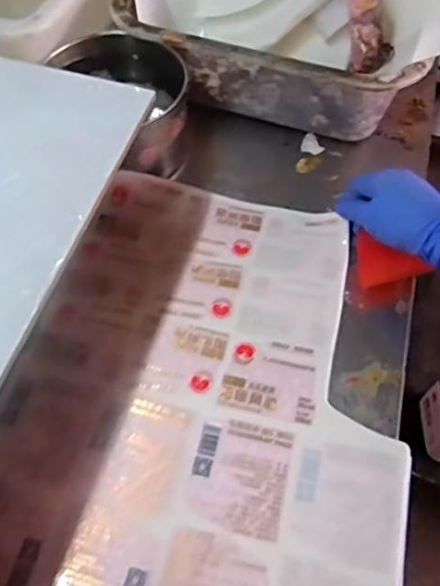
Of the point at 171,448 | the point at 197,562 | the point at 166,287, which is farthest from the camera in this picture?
the point at 166,287

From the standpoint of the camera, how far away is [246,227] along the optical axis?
530 millimetres

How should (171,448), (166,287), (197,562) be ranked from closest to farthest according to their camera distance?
1. (197,562)
2. (171,448)
3. (166,287)

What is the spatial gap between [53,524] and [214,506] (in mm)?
112

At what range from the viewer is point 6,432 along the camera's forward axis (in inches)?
16.86

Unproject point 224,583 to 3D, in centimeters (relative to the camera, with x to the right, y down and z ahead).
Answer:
(0.3, 18.7, 38.1)

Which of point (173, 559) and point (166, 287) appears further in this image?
point (166, 287)

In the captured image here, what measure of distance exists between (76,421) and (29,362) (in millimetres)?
61

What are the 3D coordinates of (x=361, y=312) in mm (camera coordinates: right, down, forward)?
(118, 16, 480)

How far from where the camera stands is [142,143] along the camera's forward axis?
516 mm

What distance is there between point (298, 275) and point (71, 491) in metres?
0.248

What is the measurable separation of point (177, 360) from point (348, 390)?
0.135 metres

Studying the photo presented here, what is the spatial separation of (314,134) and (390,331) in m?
0.231

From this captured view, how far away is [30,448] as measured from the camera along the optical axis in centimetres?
42.6

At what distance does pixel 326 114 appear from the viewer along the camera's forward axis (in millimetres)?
553

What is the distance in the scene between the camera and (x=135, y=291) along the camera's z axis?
1.620 feet

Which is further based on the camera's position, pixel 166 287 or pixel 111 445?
pixel 166 287

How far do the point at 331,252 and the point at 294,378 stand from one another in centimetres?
12.3

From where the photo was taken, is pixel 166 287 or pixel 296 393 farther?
pixel 166 287

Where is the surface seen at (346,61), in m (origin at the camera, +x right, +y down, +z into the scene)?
(0.122, -0.225, 0.546)

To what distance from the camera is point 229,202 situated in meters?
0.547

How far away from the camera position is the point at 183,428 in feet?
1.424

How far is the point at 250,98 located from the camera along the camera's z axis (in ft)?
1.868
